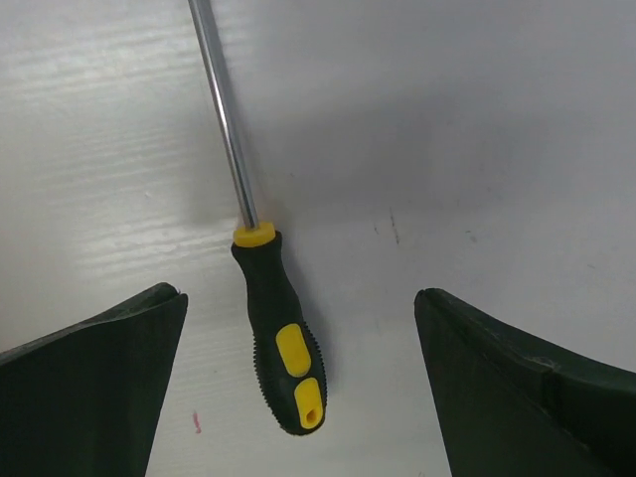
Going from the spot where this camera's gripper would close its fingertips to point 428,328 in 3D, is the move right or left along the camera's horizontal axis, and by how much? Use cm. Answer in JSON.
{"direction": "right", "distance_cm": 4.1}

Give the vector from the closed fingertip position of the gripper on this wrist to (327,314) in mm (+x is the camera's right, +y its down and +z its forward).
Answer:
(11, 19, 61)

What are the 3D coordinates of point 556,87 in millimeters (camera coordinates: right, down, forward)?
(96, -61, 174)

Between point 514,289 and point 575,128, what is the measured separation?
79mm

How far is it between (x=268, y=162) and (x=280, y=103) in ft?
0.079

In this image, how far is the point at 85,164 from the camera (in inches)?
6.70

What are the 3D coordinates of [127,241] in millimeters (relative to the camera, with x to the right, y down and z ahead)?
(-84, 2, 186)

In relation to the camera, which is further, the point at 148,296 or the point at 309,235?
the point at 309,235

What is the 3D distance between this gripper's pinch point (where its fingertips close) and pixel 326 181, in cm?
5.4

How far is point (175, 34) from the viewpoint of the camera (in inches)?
6.05

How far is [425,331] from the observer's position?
0.138 m

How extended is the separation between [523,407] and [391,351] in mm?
147

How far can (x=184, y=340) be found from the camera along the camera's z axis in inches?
8.24

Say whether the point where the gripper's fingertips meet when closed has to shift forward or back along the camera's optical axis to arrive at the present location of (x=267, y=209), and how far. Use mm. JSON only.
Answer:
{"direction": "forward", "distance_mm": 36}

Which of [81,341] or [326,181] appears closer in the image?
[81,341]

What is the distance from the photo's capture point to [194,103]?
164mm

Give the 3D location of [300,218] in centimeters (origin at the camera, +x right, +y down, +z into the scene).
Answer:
(-0.8, -0.9, 18.8)

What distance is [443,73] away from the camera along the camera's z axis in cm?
16.8

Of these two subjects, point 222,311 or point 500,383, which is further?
point 222,311

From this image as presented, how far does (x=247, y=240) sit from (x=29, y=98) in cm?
9.9

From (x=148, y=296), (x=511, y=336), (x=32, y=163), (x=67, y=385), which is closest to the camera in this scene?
(x=67, y=385)

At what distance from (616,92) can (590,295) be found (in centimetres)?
9.9

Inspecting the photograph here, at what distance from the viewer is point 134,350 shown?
10.3 centimetres

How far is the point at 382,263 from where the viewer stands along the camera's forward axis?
0.658ft

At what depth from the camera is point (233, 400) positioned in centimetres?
22.8

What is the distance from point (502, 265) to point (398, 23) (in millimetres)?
119

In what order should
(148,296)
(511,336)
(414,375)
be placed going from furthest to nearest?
(414,375)
(148,296)
(511,336)
